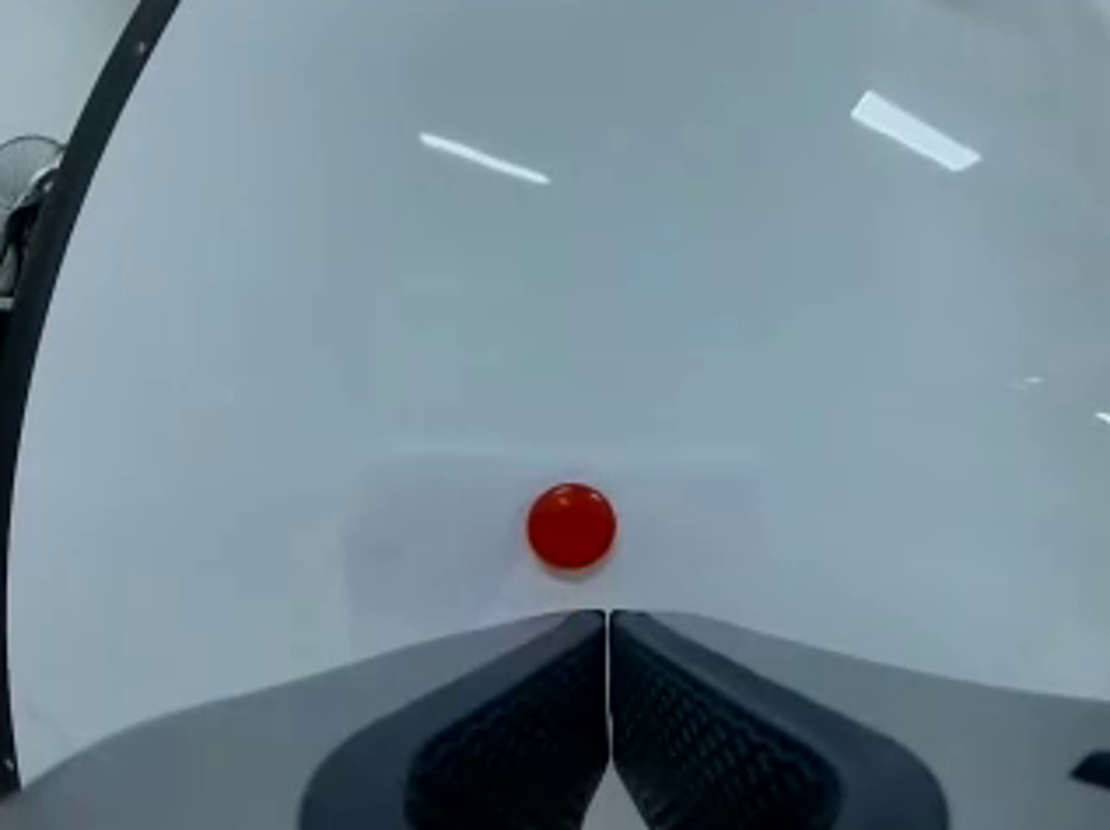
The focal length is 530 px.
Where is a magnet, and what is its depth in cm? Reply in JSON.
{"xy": [569, 527], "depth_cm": 17.6}
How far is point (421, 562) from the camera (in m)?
0.17
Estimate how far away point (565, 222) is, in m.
0.18
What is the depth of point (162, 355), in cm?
15.1
